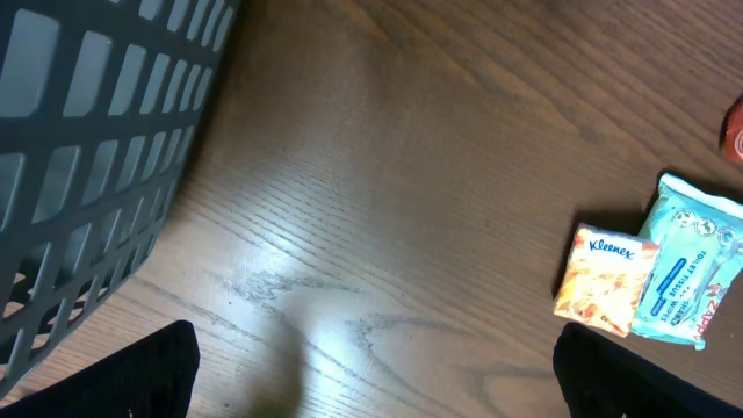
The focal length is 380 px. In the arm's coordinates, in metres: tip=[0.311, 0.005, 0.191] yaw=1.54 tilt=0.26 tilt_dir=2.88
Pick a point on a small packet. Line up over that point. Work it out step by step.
Small packet: at (612, 257)
Where the gripper would land: (356, 201)
Error right in the image ≈ 0.191 m
Error up in the image ≈ -0.036 m
Image right, in the arm's axes = (cos(yaw), sin(yaw)) = (cos(1.54), sin(1.54)) = (0.031, 1.000)
Image up, in the arm's axes = (-sin(yaw), cos(yaw)) = (-1.000, 0.031)
Move = error right × image right + error up × image up = 0.191 × (0.031, 1.000) + (-0.036) × (-1.000, 0.031) = (0.042, 0.190) m
New position = tip + move = (0.311, 0.005) + (0.042, 0.190) = (0.353, 0.195) m
Length of the move = √(0.042² + 0.190²) = 0.195 m
Already lined up (within 0.02 m)? 0.195 ≥ 0.02, so no
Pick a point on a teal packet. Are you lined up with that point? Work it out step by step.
Teal packet: at (692, 225)
Where the gripper would land: (356, 201)
Error right in the image ≈ 0.253 m
Error up in the image ≈ -0.012 m
Image right, in the arm's axes = (cos(yaw), sin(yaw)) = (cos(1.54), sin(1.54)) = (0.031, 1.000)
Image up, in the arm's axes = (-sin(yaw), cos(yaw)) = (-1.000, 0.031)
Move = error right × image right + error up × image up = 0.253 × (0.031, 1.000) + (-0.012) × (-1.000, 0.031) = (0.020, 0.253) m
New position = tip + move = (0.311, 0.005) + (0.020, 0.253) = (0.331, 0.258) m
Length of the move = √(0.020² + 0.253²) = 0.254 m
Lined up (within 0.02 m)? 0.254 ≥ 0.02, so no
